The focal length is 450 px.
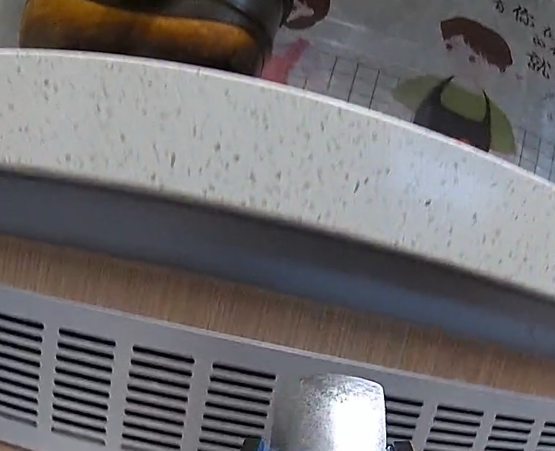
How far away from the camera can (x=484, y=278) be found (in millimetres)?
183

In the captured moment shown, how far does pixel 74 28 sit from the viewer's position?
0.363 metres

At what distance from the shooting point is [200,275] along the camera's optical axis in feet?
0.639

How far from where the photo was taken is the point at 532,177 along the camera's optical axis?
18.4 centimetres

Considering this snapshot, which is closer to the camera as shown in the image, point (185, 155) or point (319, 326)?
point (185, 155)

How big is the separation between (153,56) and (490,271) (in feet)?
1.107

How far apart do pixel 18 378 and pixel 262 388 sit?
0.394ft

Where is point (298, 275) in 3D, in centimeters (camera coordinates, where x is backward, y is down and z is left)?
(-19.8, 2.2, -0.9)

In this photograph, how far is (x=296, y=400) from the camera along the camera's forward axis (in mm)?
121

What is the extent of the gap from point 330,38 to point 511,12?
1.372ft

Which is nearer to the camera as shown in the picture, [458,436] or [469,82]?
[458,436]

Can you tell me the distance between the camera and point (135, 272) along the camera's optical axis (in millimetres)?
193

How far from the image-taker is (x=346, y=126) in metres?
0.177

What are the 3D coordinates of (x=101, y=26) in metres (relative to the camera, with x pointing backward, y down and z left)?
(-0.362, -0.186, 0.159)

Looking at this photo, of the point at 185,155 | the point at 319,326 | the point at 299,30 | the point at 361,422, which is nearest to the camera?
the point at 361,422

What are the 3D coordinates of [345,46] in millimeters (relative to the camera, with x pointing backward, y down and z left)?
(-786, -336, -114)

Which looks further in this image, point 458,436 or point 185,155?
point 458,436

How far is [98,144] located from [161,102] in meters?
0.029

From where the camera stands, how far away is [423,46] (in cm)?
79.8

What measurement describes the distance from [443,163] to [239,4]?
0.313 meters

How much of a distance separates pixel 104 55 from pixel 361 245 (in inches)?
5.48

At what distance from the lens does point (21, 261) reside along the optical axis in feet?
0.617

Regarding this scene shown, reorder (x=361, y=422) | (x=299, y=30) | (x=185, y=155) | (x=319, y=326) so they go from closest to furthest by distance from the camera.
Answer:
(x=361, y=422)
(x=185, y=155)
(x=319, y=326)
(x=299, y=30)
